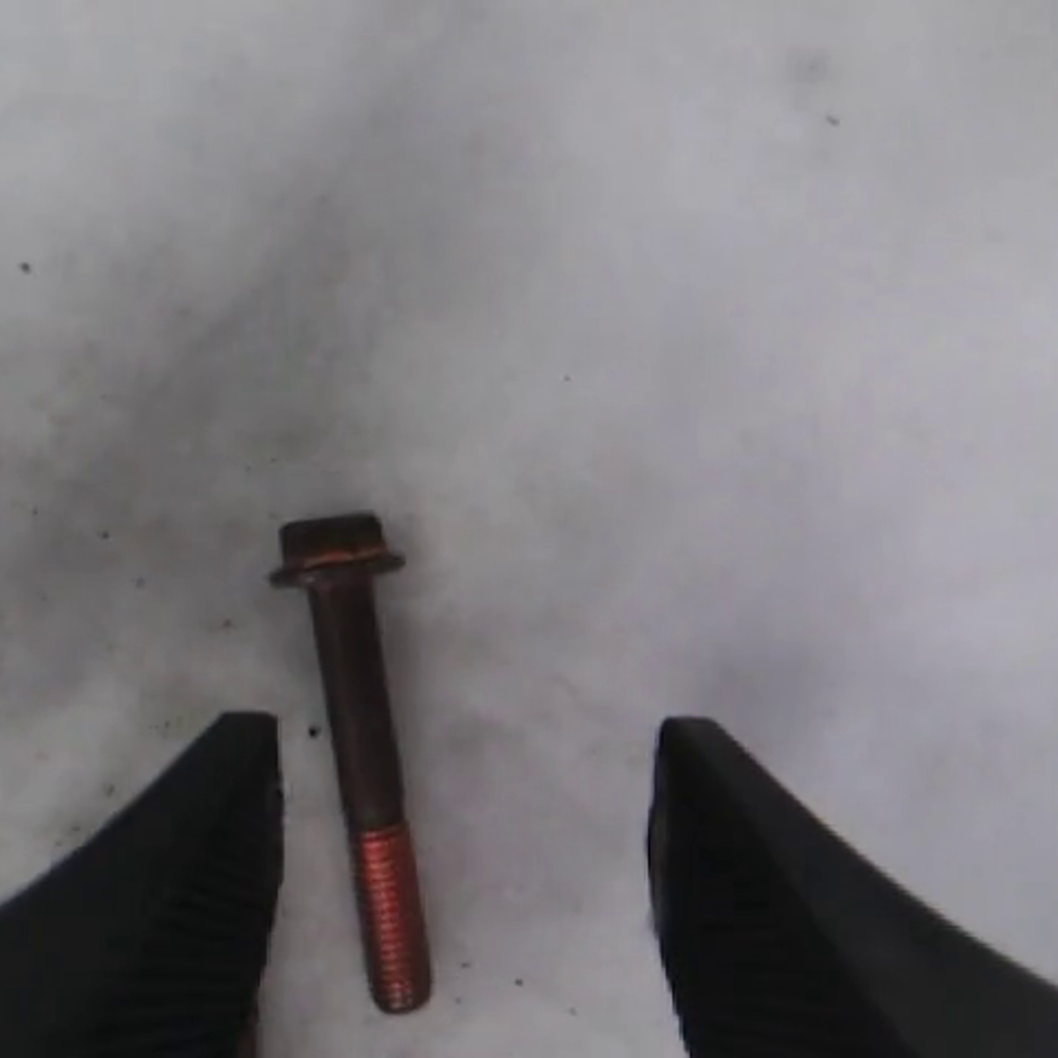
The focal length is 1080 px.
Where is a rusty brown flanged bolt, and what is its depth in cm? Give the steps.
Pixel: (353, 737)
Edge pixels: (333, 517), (366, 979)
Span in the image = √((366 − 333)² + (979 − 517)²) = 463 px
Actual span ≈ 6.9 cm
Depth = focal length × actual span ÷ span in the image = 1080 × 6.9 ÷ 463 = 16.1 cm
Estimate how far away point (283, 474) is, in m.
0.17
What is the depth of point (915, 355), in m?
0.20
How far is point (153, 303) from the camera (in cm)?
17.1
